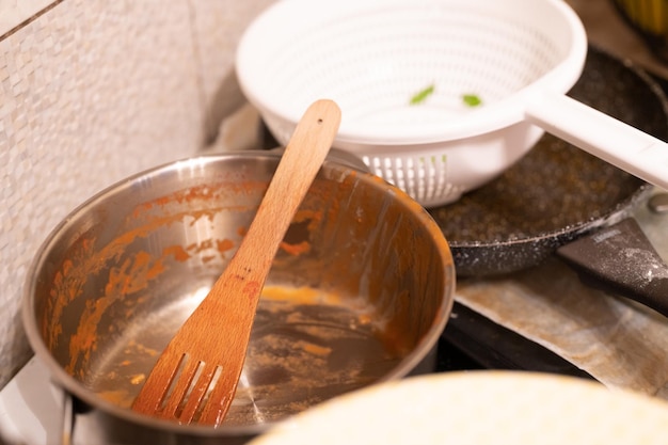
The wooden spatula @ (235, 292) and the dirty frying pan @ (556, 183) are 31.1 cm apart.
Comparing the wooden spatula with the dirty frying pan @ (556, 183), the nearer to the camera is the wooden spatula.
